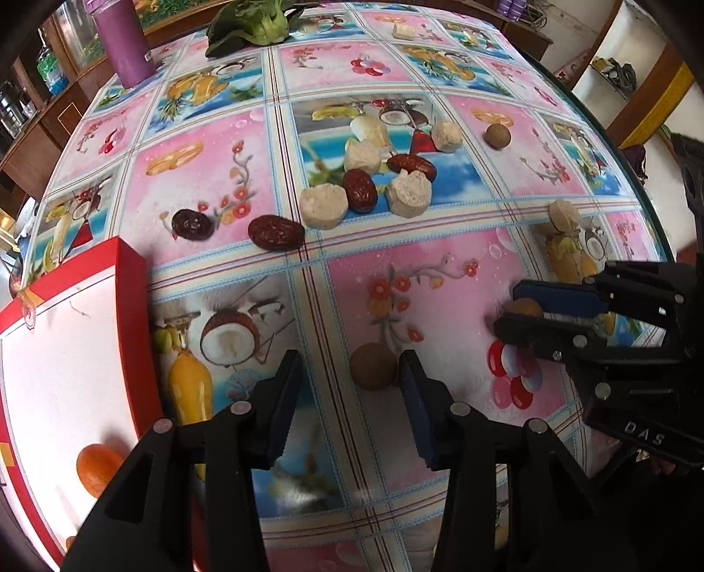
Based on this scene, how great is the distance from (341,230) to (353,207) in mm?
15

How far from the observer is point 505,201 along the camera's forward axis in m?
0.166

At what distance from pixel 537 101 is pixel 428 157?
26.7 centimetres

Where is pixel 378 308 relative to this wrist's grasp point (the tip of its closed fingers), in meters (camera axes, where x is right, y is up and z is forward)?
(0.015, 0.025, 0.006)

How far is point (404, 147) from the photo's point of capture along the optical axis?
173mm

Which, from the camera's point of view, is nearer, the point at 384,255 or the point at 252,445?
the point at 252,445

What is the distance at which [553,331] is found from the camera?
95 mm

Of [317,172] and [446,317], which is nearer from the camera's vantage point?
[446,317]

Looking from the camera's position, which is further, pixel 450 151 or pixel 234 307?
pixel 450 151

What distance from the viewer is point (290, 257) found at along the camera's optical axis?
0.469ft

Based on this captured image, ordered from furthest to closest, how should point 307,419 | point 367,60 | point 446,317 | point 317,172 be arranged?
1. point 367,60
2. point 317,172
3. point 446,317
4. point 307,419

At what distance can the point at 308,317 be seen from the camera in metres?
0.133

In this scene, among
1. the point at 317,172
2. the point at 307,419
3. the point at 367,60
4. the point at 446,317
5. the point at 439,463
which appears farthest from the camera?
the point at 367,60

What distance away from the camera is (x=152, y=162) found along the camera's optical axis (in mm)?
162

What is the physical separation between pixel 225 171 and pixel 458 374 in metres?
0.192

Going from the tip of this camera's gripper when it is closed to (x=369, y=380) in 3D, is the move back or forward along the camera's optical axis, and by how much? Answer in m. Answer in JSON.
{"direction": "back", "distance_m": 0.020}

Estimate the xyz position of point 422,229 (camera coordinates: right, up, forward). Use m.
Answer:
(0.043, 0.035, 0.153)

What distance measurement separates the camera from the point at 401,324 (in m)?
0.135

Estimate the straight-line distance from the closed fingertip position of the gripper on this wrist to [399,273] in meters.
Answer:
0.053

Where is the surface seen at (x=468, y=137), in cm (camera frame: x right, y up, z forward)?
(10.0, 12.7, 18.4)

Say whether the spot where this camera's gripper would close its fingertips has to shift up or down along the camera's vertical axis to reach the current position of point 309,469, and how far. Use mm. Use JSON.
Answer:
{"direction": "down", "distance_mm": 51}

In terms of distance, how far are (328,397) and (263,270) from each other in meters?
0.074

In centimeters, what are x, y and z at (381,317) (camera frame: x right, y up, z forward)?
(1.6, -1.4, 13.5)

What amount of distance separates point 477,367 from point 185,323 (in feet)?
0.523

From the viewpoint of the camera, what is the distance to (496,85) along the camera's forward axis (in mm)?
230

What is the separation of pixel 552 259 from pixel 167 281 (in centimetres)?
25.5

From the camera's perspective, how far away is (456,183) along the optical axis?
0.167m
